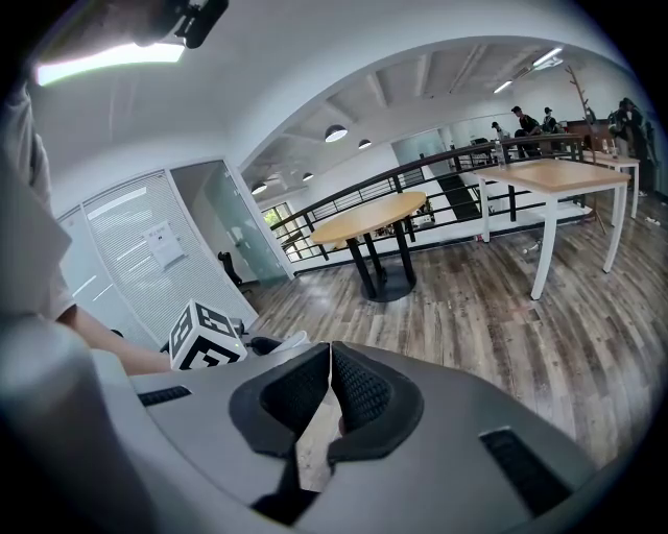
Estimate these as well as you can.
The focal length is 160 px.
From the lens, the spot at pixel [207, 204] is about 255 cm away.
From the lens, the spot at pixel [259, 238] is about 251 cm away.
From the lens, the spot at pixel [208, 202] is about 250 cm away.
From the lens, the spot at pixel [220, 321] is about 18 cm away.
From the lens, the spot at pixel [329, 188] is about 720 cm away.
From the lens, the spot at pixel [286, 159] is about 528 cm away.
